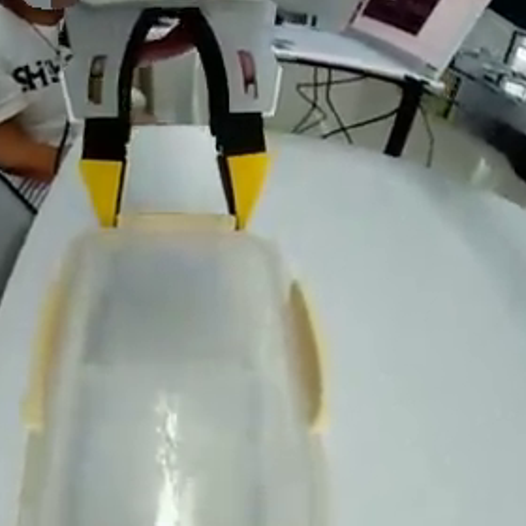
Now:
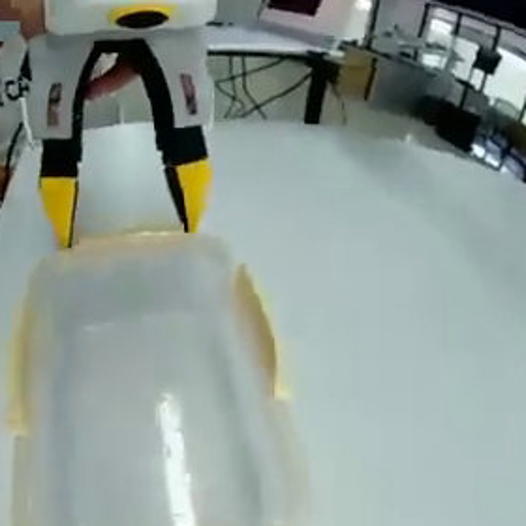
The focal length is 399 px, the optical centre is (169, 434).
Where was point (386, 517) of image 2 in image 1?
out of view
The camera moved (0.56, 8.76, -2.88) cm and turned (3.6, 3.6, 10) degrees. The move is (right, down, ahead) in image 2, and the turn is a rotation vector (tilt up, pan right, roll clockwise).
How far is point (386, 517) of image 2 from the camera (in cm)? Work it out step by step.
Same point in image 1: out of view, so can't triangulate
Depth by eye: about 20.0 cm
